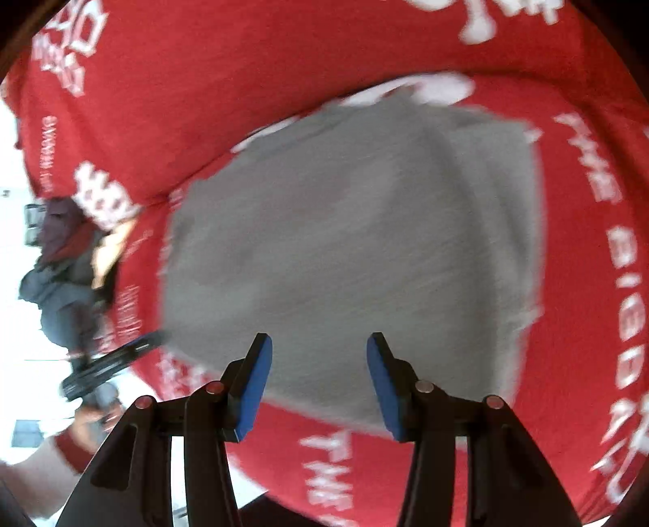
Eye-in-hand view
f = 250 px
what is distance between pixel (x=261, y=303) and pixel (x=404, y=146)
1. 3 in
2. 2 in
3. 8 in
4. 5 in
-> 3
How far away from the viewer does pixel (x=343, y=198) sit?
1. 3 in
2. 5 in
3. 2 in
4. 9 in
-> 4
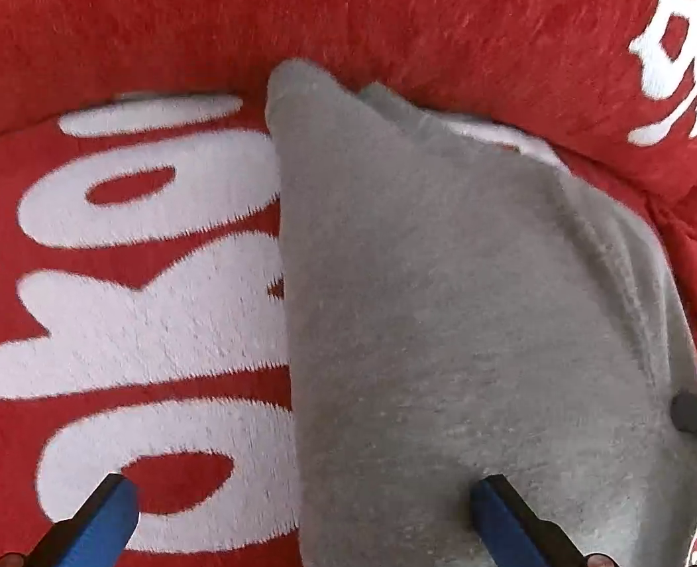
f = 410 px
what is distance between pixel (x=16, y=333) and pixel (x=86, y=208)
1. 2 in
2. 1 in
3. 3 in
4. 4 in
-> 3
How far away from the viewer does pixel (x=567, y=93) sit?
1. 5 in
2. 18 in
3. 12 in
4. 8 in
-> 4
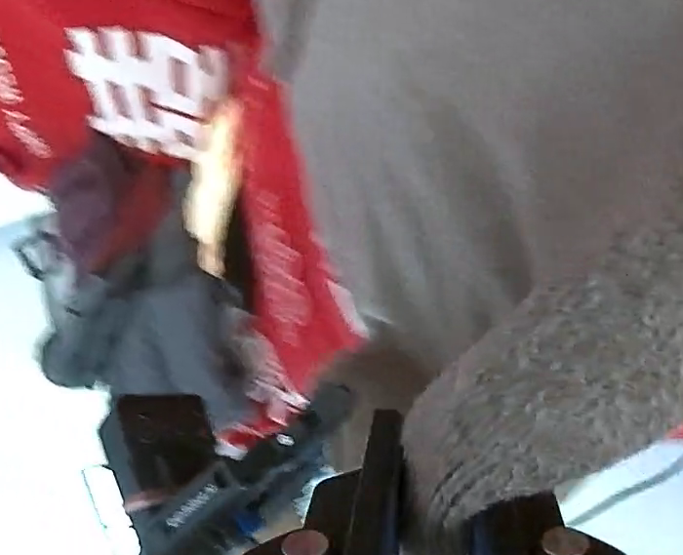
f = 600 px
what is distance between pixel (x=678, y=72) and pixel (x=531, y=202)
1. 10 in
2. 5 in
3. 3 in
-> 3
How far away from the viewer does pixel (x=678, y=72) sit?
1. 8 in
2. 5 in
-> 2
